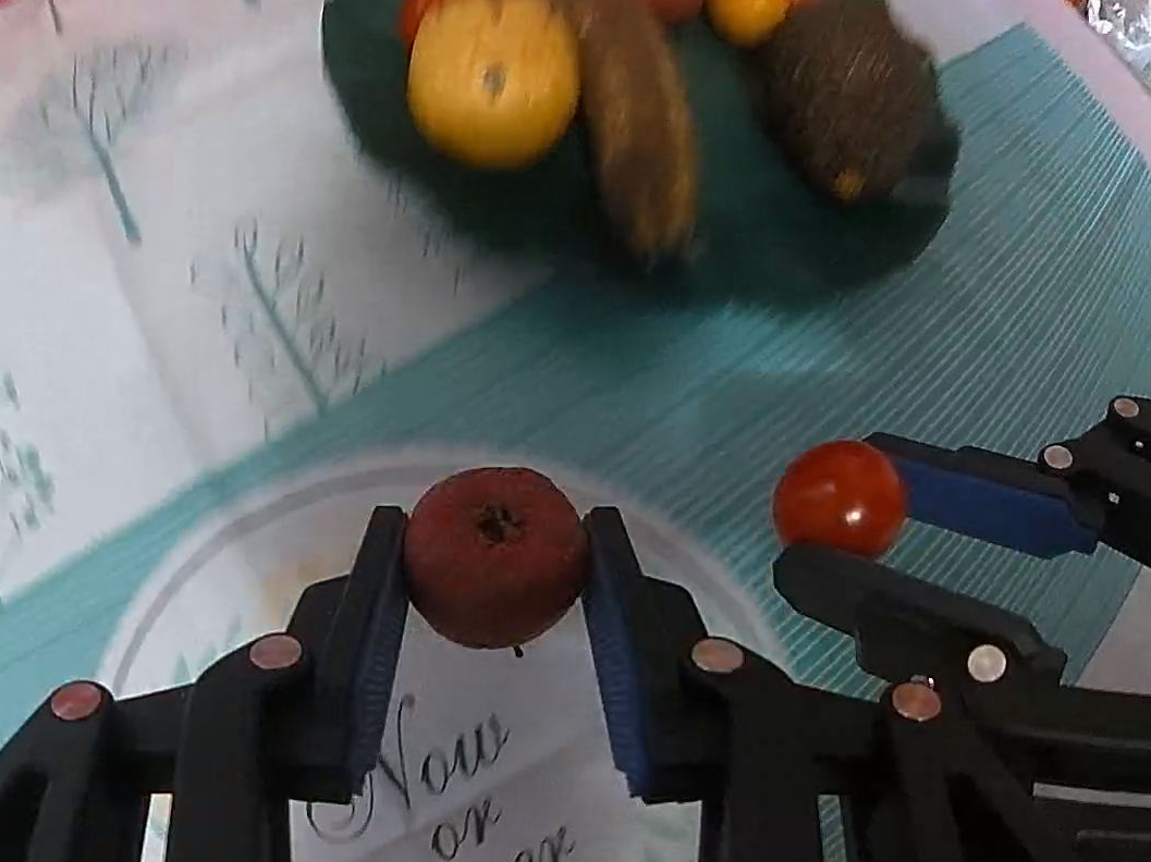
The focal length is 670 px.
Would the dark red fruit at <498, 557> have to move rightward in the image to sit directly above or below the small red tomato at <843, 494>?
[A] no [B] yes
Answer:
B
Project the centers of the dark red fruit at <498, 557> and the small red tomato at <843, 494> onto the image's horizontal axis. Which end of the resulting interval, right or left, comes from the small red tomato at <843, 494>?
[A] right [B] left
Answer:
A
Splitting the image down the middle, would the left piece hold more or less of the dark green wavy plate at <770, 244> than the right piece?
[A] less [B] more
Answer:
A
